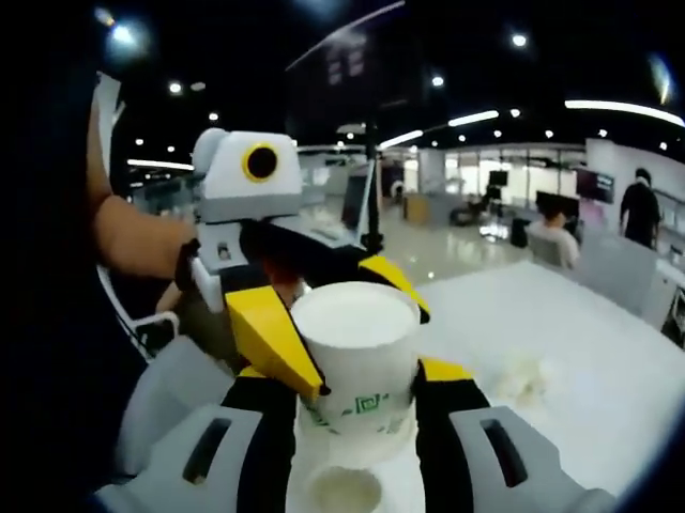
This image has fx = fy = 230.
Q1. Find out if the point at (x=279, y=202) is farther than 30 cm from the camera
A1. No.

Q2. The point at (x=393, y=250) is how far from the camera in cm? A rough figure will do. Number only.
A2. 401

Q3. Camera-wise, the point at (x=335, y=370) or the point at (x=495, y=333), which is closer?
A3. point at (x=335, y=370)

Q4. From the camera, how far is the point at (x=497, y=122) in cm? A rough figure will do. Number only.
A4. 400

Q5. How far is the point at (x=364, y=324) away from the point at (x=335, y=370) in cm? A rough figure will do. Number only.
A5. 2

Q6. Straight-line distance, the point at (x=495, y=333) to the point at (x=497, y=122) in cm? A rough figure will do. Number only.
A6. 597

Q7. Taking 5 cm as the threshold, is the point at (x=364, y=324) beyond it from the camera?
A7. Yes.

